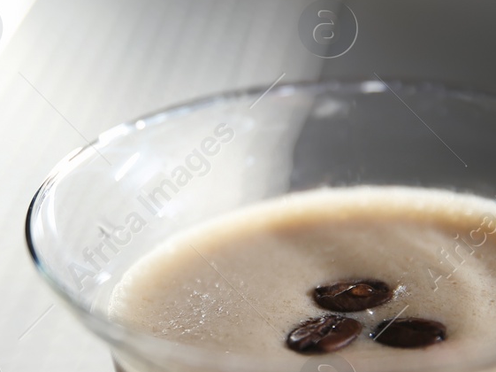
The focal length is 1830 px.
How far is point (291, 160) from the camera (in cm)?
29.3
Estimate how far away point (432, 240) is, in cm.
27.0
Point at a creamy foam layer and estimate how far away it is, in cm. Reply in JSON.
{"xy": [427, 281], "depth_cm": 25.8}
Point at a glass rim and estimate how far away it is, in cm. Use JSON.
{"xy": [443, 356], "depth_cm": 22.5}
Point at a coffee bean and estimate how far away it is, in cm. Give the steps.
Pixel: (353, 295)
Endpoints: (314, 298), (391, 290)
Apparent size = √((391 - 314)² + (298 - 290)²) = 77 px
Actual size ≈ 1.1 cm
Distance from the camera = focal length × actual size / apparent size = 1830 × 1.1 / 77 = 26.1 cm
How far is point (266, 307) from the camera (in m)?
0.26
